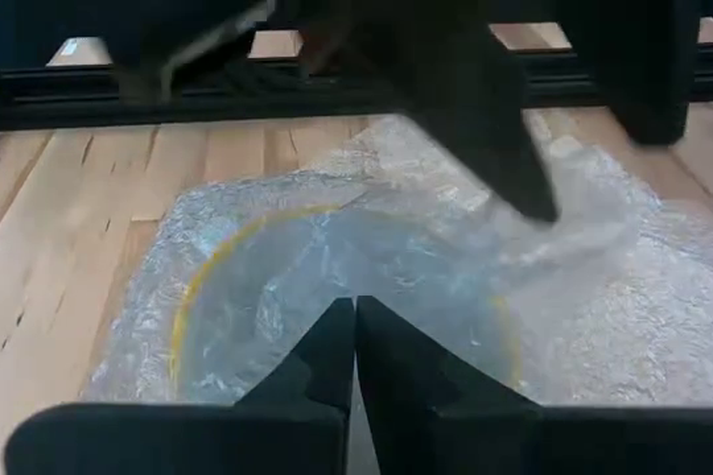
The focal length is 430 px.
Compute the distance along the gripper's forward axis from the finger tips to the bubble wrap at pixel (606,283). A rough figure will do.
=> 12 cm.
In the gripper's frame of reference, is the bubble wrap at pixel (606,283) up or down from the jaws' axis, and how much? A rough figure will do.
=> 5 cm down.
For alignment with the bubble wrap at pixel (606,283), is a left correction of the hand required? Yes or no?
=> No.
